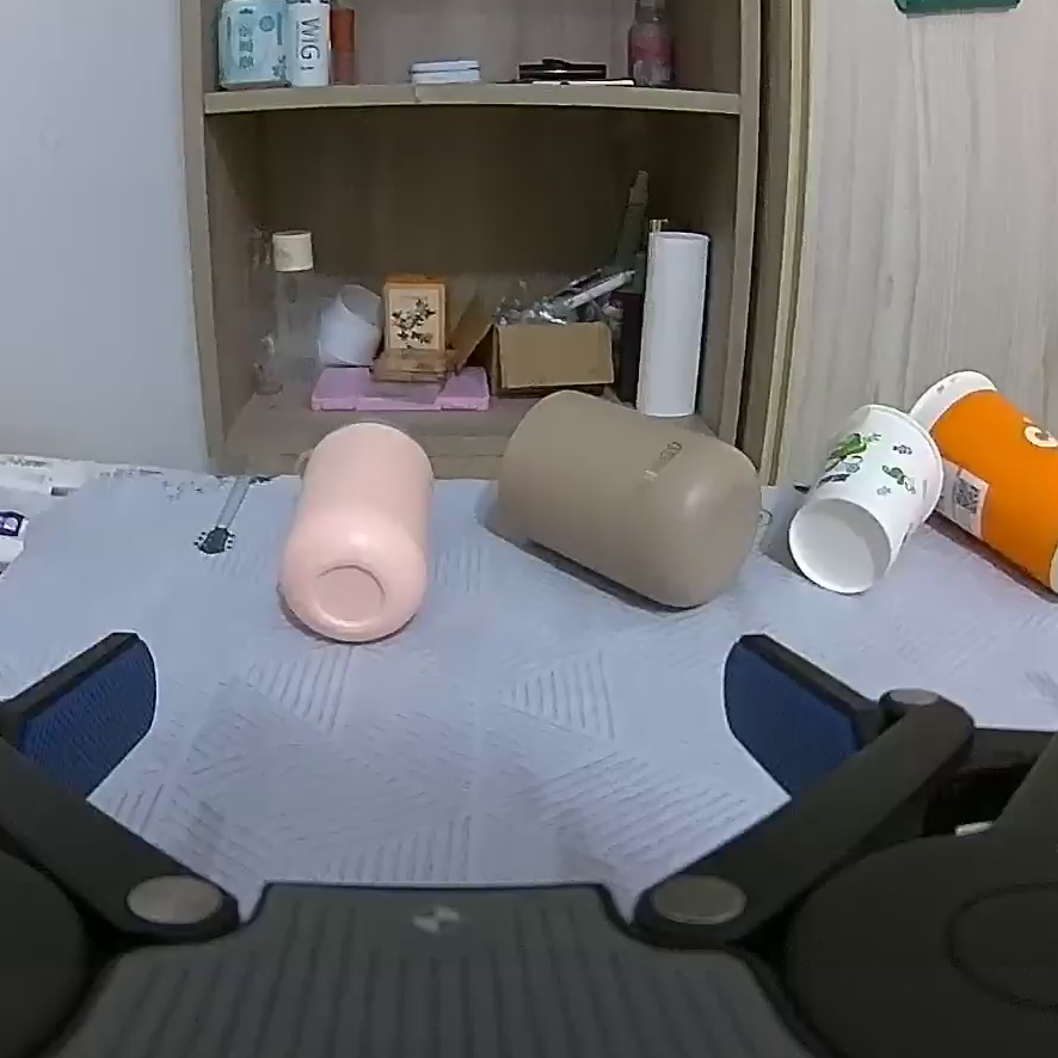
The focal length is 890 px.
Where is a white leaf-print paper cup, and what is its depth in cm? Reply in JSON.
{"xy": [861, 496], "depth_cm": 37.3}
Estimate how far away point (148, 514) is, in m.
0.470
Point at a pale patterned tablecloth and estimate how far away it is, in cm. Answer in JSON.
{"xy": [479, 772], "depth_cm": 28.8}
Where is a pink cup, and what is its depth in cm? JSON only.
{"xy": [355, 534], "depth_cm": 34.3}
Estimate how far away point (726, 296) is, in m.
0.777
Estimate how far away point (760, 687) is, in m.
0.127
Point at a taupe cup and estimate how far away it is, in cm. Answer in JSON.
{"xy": [627, 496], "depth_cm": 36.6}
